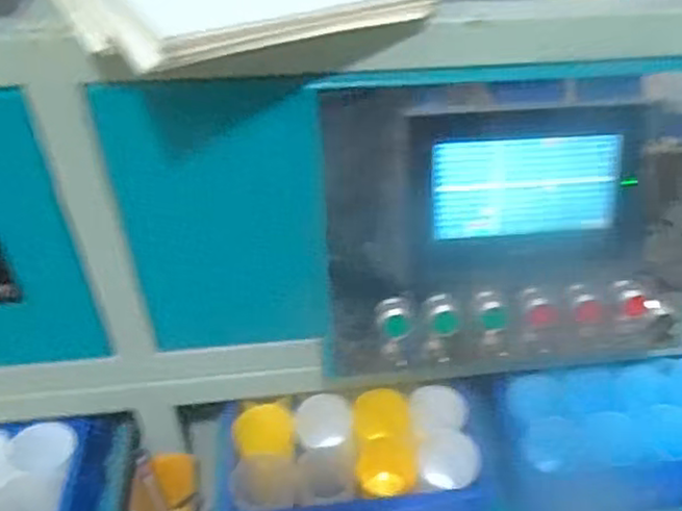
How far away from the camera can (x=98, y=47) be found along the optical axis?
51.1 cm

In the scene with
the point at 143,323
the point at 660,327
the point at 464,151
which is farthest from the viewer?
the point at 143,323

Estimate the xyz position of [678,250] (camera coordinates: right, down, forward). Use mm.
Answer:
(315, -5, 644)

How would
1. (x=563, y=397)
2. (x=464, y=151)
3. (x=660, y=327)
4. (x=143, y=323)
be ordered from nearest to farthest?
(x=464, y=151), (x=660, y=327), (x=143, y=323), (x=563, y=397)

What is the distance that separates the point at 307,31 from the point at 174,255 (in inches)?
10.44

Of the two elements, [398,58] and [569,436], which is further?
[569,436]

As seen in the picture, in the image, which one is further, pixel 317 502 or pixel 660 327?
pixel 317 502

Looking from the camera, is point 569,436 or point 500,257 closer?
point 500,257

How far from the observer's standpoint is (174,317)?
0.719m

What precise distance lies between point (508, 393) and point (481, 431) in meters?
0.054

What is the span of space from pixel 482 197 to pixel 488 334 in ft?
0.466

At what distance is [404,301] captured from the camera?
64.5cm

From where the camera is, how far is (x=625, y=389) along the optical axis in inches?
31.35

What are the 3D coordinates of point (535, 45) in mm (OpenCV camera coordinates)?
(174, -187, 625)

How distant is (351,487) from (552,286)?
0.306m

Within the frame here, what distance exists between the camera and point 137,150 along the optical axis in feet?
1.978

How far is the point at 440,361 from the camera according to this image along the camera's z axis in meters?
0.665

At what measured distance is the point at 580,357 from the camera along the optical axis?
0.666 metres

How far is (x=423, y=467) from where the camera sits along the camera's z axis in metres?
0.777

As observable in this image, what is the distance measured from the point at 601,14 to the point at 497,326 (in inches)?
11.69

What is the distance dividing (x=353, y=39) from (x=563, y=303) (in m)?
0.304

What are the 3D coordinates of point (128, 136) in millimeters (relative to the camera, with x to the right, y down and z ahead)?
(-170, -95, 592)

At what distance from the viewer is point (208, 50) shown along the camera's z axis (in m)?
0.487
